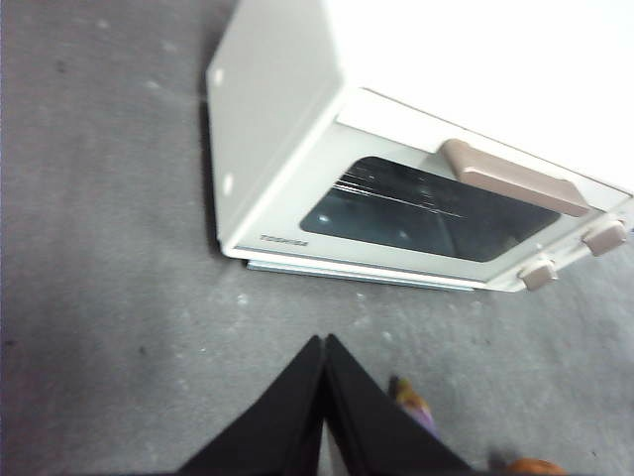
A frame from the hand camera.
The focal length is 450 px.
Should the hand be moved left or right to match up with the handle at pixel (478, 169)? right
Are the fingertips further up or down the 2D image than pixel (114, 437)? up
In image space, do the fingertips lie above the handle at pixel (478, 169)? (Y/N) N
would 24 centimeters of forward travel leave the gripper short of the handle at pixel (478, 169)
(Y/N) N
